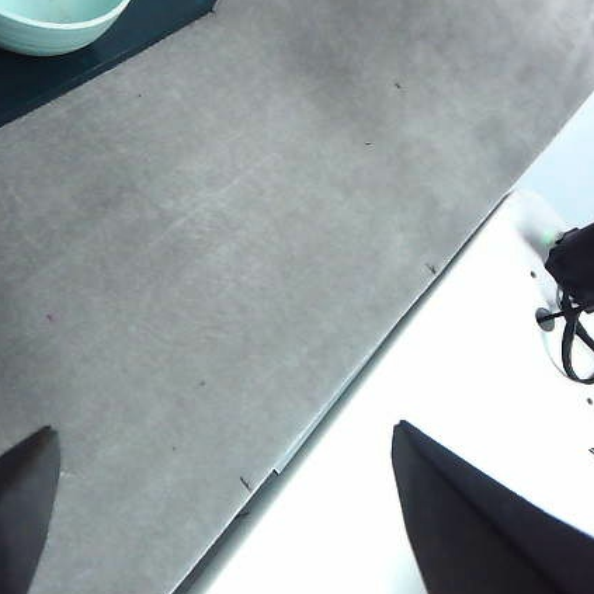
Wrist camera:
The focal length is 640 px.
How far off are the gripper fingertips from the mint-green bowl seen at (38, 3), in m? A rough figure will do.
0.37
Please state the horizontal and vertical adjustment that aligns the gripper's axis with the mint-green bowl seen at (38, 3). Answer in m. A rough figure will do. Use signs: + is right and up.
-0.12, 0.10
